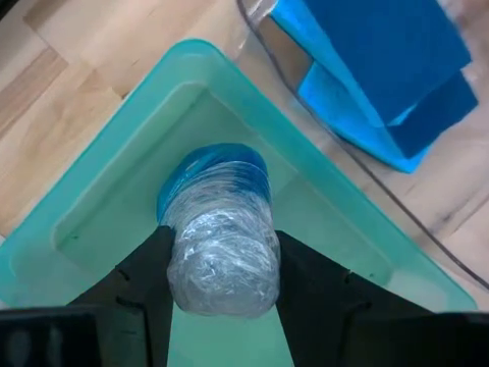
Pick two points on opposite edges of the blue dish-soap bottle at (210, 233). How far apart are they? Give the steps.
Physical size ≈ 3.0 cm
Edges: (174, 240), (272, 224)
Size in the image = sqrt((272 - 174)^2 + (240 - 224)^2) = 99 px
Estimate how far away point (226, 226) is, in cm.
9.1
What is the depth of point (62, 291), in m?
0.252
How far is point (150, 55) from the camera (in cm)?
24.9
